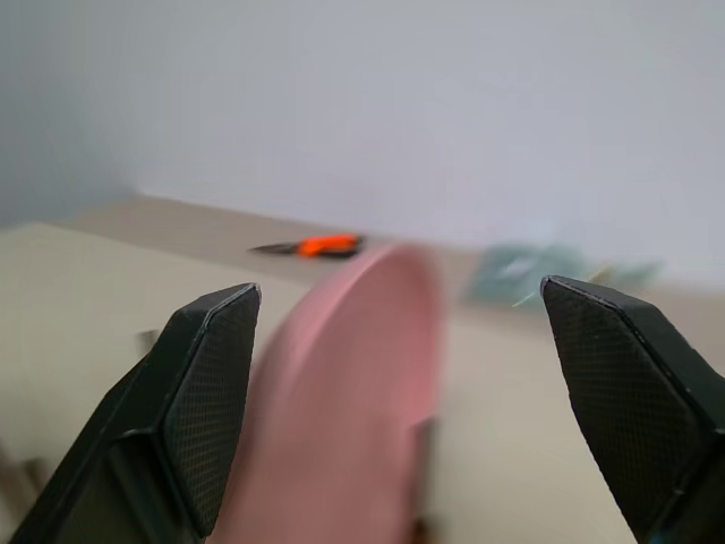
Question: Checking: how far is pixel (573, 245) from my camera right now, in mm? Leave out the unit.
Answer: 549

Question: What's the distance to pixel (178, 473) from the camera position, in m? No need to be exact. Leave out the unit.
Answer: 0.06

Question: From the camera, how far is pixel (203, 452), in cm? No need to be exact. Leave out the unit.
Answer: 7

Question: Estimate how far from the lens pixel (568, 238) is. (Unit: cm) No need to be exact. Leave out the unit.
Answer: 55

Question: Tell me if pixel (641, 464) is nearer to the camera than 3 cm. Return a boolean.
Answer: False

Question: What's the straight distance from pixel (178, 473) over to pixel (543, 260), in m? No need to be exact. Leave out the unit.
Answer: 0.51

